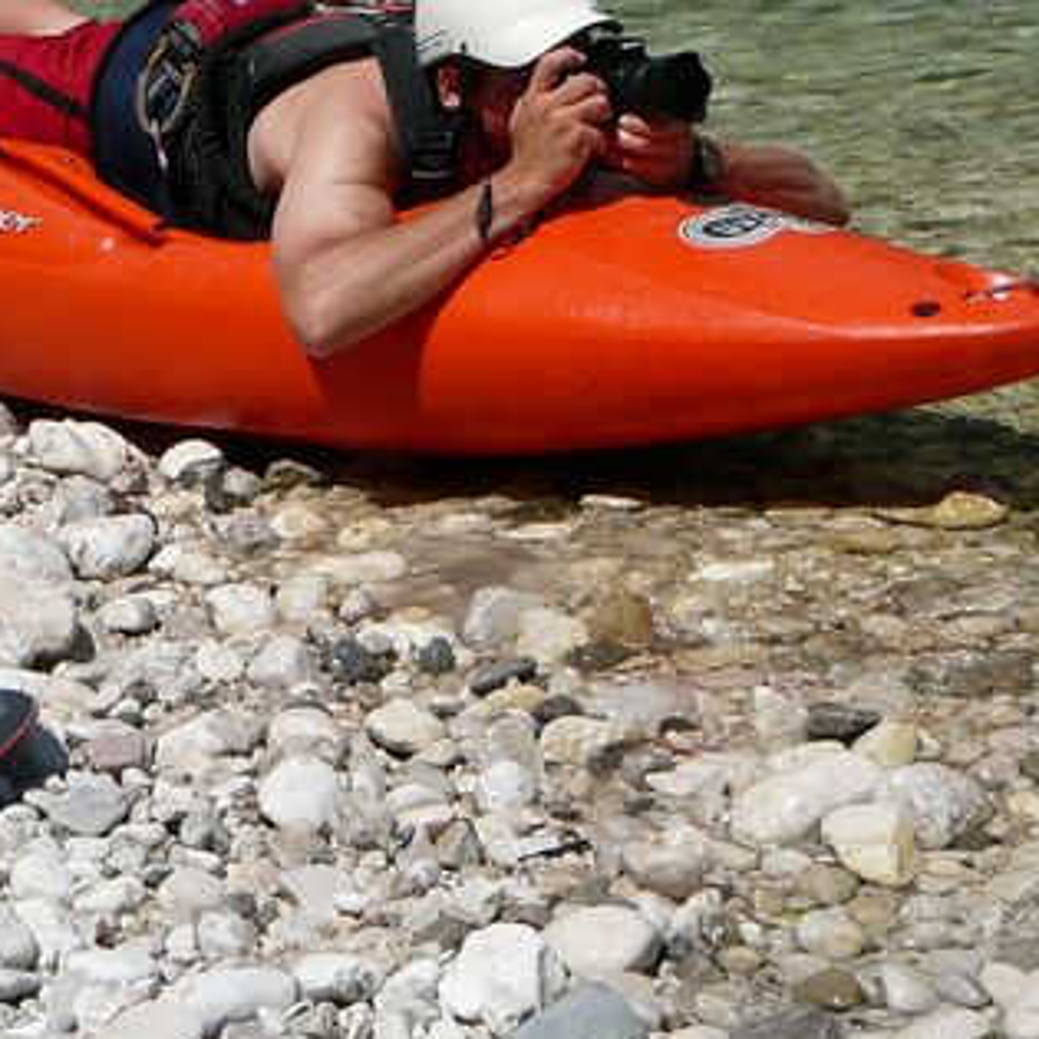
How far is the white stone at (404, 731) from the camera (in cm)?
356.1
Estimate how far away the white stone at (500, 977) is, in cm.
274.6
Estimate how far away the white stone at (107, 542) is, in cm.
442.2
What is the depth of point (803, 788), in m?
3.225
